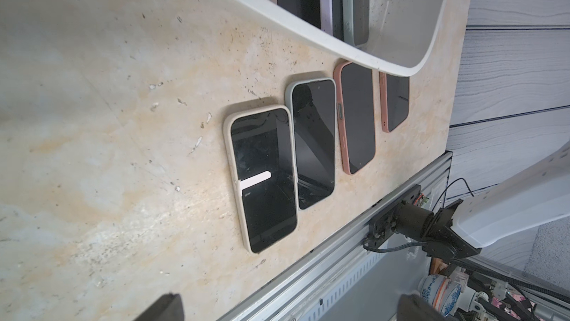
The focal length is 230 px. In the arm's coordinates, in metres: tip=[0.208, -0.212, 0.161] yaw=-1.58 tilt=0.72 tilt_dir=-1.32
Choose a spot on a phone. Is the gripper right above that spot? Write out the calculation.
Phone: at (257, 131)
Going straight down, the gripper lands at: (172, 190)
Offset right in the image: about 0.081 m
Offset up in the image: about 0.041 m
Image right, in the arm's axes = (cos(yaw), sin(yaw)) = (cos(-1.58), sin(-1.58)) = (-0.009, -1.000)
Image up, in the arm's axes = (-sin(yaw), cos(yaw)) = (1.000, -0.009)
Move = offset right * image right + offset up * image up = 0.081 * (-0.009, -1.000) + 0.041 * (1.000, -0.009) = (0.040, -0.081) m
Target = tip + move = (0.208, -0.212) + (0.040, -0.081) = (0.248, -0.293) m
Length of the move = sqrt(0.040^2 + (-0.081)^2) = 0.090 m
Lined up (within 0.02 m)? 0.090 >= 0.02, so no
